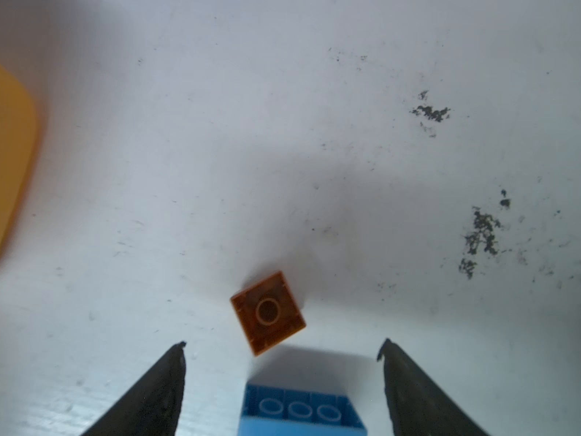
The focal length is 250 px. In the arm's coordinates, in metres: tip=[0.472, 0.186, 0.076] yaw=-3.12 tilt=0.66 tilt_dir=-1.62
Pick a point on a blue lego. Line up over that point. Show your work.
Blue lego: at (300, 413)
Where the gripper would land: (282, 331)
Offset right in the picture: about 0.012 m
Offset up in the picture: about -0.043 m
Picture right, in the arm's axes = (cos(yaw), sin(yaw)) = (cos(-3.12), sin(-3.12)) = (-1.000, -0.022)
Picture up, in the arm's axes = (-sin(yaw), cos(yaw)) = (0.022, -1.000)
Move = offset right * picture right + offset up * picture up = 0.012 * (-1.000, -0.022) + (-0.043) * (0.022, -1.000) = (-0.013, 0.043) m
New position = tip + move = (0.472, 0.186) + (-0.013, 0.043) = (0.459, 0.229) m
Distance to move = sqrt((-0.013)^2 + 0.043^2) = 0.045 m
Lined up before moving (within 0.02 m)? 0.045 >= 0.02, so no
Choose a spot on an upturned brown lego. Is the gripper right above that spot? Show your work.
Upturned brown lego: at (267, 311)
Where the gripper would land: (282, 331)
Offset right in the picture: about -0.008 m
Offset up in the picture: about 0.010 m
Picture right, in the arm's axes = (cos(yaw), sin(yaw)) = (cos(-3.12), sin(-3.12)) = (-1.000, -0.022)
Picture up, in the arm's axes = (-sin(yaw), cos(yaw)) = (0.022, -1.000)
Move = offset right * picture right + offset up * picture up = -0.008 * (-1.000, -0.022) + 0.010 * (0.022, -1.000) = (0.008, -0.010) m
New position = tip + move = (0.472, 0.186) + (0.008, -0.010) = (0.480, 0.176) m
Distance to move = sqrt(0.008^2 + (-0.010)^2) = 0.013 m
Lined up (within 0.02 m)? 0.013 < 0.02, so yes
